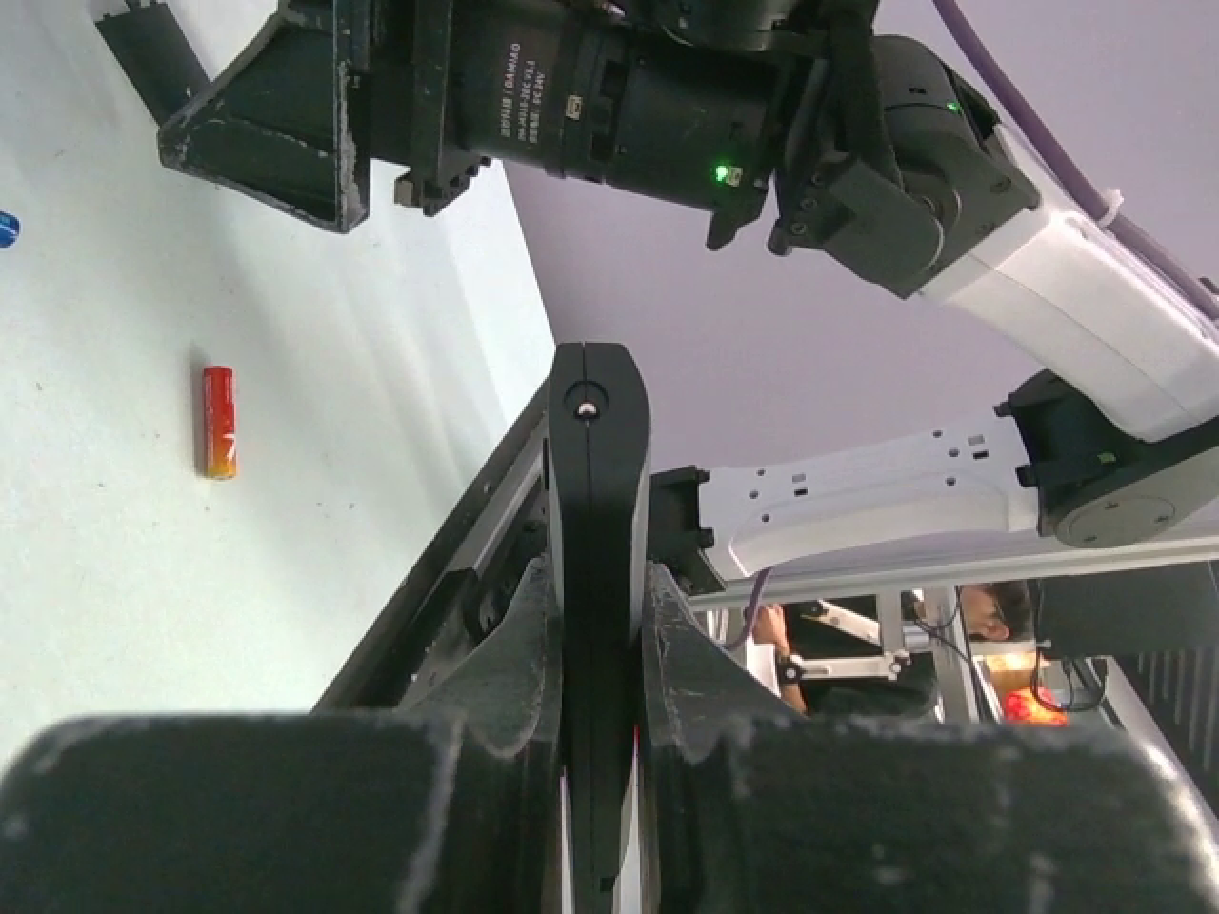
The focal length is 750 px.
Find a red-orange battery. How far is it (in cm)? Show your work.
Location: (218, 379)
Edge pixels: (218, 366), (221, 478)
Span in the image = √((221 − 218)² + (478 − 366)²) = 112 px
Real span ≈ 4.4 cm
Distance from the camera = focal length × real span / span in the image = 750 × 4.4 / 112 = 29.5 cm
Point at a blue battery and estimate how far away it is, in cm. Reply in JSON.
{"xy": [10, 227], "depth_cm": 21.3}
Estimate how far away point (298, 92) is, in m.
0.237
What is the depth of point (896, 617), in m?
1.022
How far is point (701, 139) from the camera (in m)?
0.244
